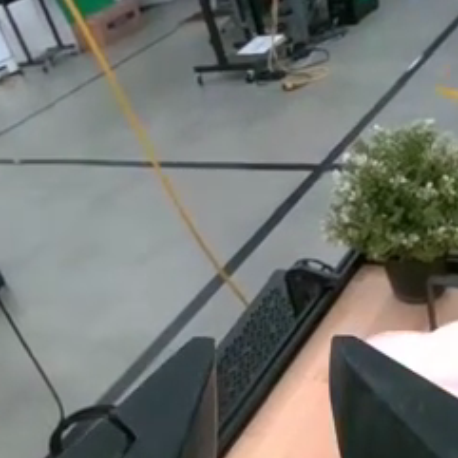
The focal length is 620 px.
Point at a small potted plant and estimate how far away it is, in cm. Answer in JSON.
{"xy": [407, 192], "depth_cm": 64.7}
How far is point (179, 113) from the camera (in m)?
4.50
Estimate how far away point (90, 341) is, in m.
2.46
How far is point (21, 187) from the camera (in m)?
4.23
